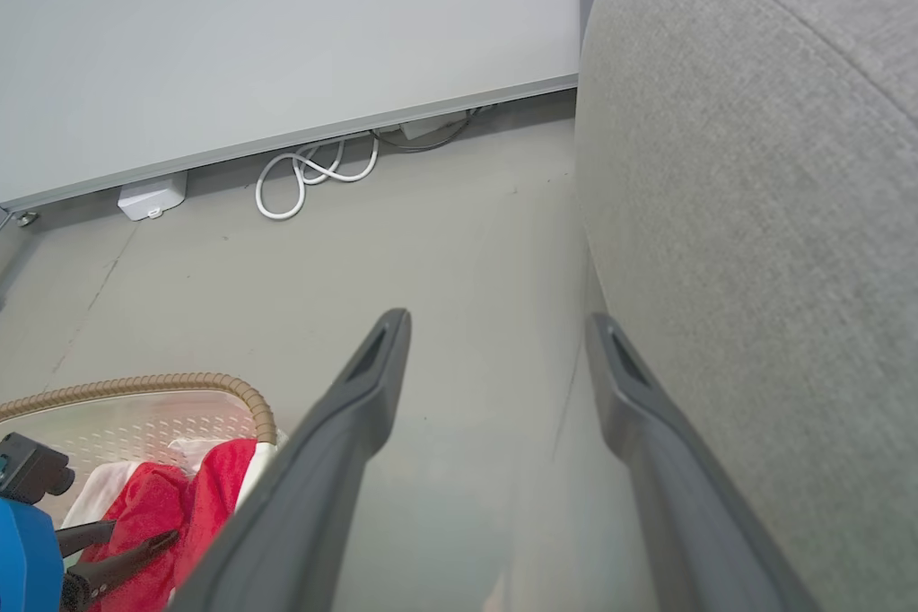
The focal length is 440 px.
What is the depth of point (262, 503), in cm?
6.1
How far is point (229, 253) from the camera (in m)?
0.614
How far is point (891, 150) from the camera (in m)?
0.101
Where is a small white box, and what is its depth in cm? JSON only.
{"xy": [151, 196], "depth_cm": 67.6}
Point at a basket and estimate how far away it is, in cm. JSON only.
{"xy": [115, 420], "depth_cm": 33.2}
